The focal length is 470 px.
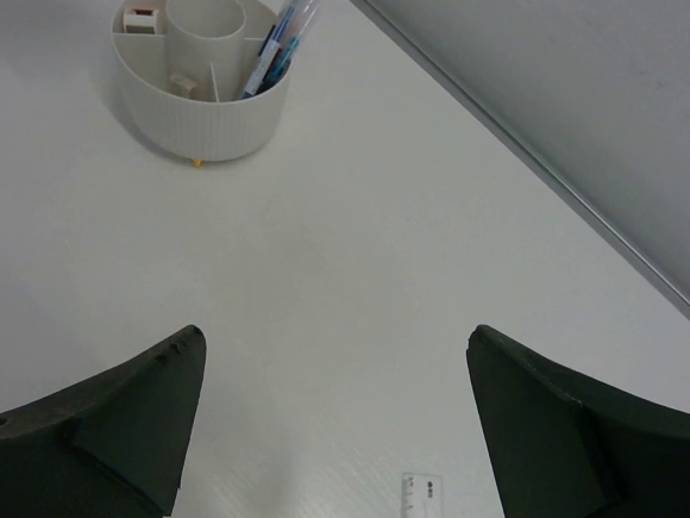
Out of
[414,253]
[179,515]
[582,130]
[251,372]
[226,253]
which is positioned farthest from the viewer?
[582,130]

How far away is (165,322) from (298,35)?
26.2 cm

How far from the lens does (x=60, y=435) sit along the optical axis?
0.235ft

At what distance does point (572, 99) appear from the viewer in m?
0.55

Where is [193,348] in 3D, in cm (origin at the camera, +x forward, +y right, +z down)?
(13.4, -4.4, 2.6)

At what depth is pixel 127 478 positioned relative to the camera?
9.3 cm

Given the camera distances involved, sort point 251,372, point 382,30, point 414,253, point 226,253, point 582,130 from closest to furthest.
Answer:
point 251,372, point 226,253, point 414,253, point 582,130, point 382,30

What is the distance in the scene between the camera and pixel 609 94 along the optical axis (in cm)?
52.3

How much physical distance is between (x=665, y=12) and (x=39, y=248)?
1.986ft

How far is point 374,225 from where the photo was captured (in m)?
0.47

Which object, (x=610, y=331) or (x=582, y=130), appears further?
(x=582, y=130)

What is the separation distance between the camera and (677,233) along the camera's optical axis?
0.55 m

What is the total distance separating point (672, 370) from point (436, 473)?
0.30 m

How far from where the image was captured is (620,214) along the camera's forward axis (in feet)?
1.90

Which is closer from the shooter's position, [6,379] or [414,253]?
[6,379]

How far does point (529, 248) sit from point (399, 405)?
23.5 centimetres

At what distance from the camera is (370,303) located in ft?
1.40

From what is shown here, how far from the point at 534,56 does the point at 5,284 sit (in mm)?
589

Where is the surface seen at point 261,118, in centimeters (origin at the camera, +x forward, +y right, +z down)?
(40.9, -7.3, -12.2)

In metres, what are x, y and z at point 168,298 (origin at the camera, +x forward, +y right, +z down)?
(0.381, -0.145, 0.032)

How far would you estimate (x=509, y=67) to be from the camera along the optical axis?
0.59 m

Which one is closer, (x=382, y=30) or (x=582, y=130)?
(x=582, y=130)

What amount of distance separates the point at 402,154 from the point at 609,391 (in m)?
0.45
